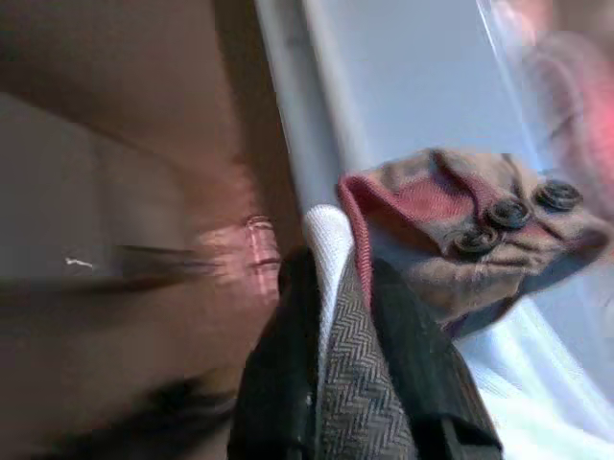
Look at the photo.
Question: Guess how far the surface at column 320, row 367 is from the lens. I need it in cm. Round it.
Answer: 6

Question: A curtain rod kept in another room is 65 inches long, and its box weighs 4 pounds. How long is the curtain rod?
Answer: The curtain rod is 65 inches long.

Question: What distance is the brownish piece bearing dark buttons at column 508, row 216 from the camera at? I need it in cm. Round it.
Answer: 10

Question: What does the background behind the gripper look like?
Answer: It is a blurred scene with a brown area on the left and a pale bluish-white surface on the right.

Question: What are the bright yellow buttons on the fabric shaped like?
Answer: The buttons are dark, not yellow, and they're round.

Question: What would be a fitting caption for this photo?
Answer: A gripper holds up a piece of fabric with dark buttons in a blurry indoor scene.

